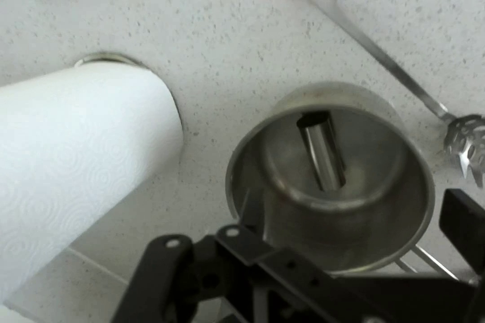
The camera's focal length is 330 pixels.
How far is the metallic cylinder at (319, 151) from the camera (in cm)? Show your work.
Real size: about 2.9 cm
Opposite edges: (309, 154), (337, 147)
Size in the image = sqrt((337 - 309)^2 + (154 - 147)^2) = 29 px
Distance from the camera = focal length * real size / size in the image = 330 * 2.9 / 29 = 33.0 cm
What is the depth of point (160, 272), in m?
0.093
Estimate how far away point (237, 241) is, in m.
0.110
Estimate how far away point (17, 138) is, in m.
0.209
